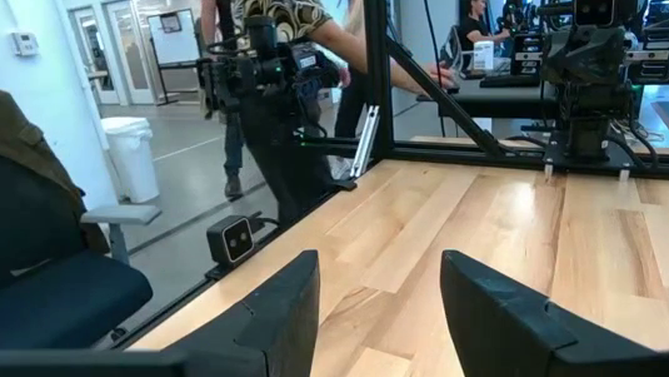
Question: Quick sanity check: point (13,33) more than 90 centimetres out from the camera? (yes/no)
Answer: yes

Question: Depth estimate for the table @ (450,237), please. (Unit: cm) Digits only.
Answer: 50.8

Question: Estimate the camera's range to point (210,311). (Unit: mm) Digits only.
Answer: 418

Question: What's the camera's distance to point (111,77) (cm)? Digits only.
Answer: 437.9

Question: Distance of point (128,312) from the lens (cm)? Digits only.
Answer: 118.4

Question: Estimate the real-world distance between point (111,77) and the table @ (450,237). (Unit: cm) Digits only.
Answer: 477.1

